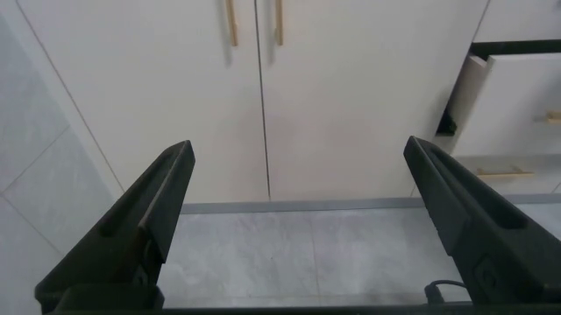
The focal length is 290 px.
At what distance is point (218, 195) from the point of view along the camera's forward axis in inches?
32.81

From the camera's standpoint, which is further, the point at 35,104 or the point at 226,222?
the point at 226,222

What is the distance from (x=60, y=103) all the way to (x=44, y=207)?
0.221 m

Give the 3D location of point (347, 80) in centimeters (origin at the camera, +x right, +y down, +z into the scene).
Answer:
(14.4, -16.9, 59.6)

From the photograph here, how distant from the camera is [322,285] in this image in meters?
0.794

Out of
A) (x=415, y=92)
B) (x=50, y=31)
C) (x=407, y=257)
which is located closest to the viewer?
(x=50, y=31)

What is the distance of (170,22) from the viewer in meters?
0.507

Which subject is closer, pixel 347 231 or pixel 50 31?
pixel 50 31

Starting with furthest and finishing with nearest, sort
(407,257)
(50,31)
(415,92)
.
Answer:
(407,257) > (415,92) > (50,31)

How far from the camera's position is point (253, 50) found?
548 millimetres

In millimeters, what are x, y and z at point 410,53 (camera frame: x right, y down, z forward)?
(263, -212, 563)

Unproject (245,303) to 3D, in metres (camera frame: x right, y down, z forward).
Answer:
(-0.088, 0.386, 0.765)

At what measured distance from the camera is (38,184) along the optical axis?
1.794ft

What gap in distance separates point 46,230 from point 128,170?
0.225 metres

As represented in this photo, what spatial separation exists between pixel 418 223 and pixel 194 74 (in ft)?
2.639

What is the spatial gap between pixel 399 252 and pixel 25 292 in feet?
2.927

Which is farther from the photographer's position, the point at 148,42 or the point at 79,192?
the point at 79,192

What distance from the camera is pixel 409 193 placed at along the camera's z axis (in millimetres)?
863

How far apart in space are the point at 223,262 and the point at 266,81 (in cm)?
55.3

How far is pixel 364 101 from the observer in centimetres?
63.4

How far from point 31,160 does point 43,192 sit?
0.069 metres

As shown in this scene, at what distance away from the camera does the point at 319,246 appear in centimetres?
87.7

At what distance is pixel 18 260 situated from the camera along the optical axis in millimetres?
502
